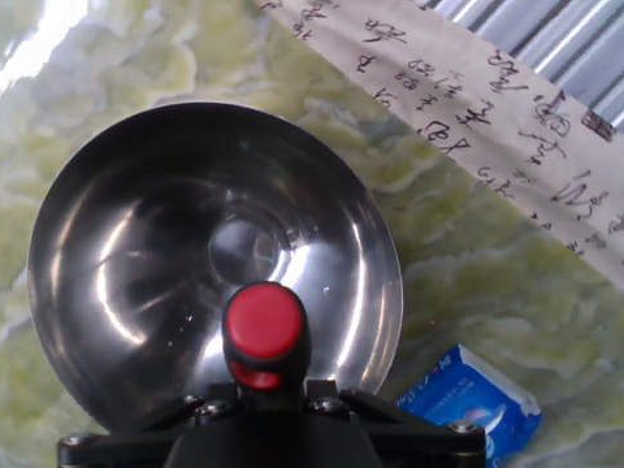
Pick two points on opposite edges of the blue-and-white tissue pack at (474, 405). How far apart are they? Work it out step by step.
Physical size ≈ 10.5 cm
Edges: (428, 374), (528, 441)
Size in the image = √((528 - 428)² + (441 - 374)²) = 120 px
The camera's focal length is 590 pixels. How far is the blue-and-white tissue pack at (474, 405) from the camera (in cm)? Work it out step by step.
Depth = focal length · physical size / size in the image = 590 · 10.5 / 120 = 51.6 cm
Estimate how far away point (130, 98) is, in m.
0.534
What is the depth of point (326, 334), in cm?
50.5
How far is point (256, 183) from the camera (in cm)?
48.3
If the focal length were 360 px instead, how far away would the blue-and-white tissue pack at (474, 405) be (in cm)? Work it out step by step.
Depth = focal length · physical size / size in the image = 360 · 10.5 / 120 = 31.5 cm
